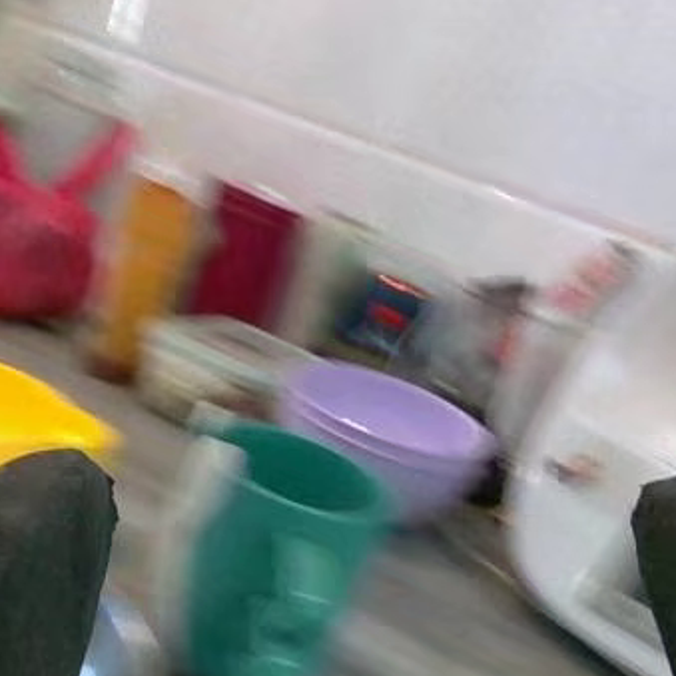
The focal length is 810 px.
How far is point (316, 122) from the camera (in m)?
0.828
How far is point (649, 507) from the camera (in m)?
0.102
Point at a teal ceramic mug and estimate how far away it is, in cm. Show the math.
Pixel: (274, 525)
Endpoints: (162, 528), (348, 601)
Span in the image = √((348 - 162)² + (601 - 528)²) = 200 px
Actual span ≈ 7.3 cm
Depth = focal length · actual span / span in the image = 810 · 7.3 / 200 = 29.6 cm
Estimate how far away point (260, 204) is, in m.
0.775
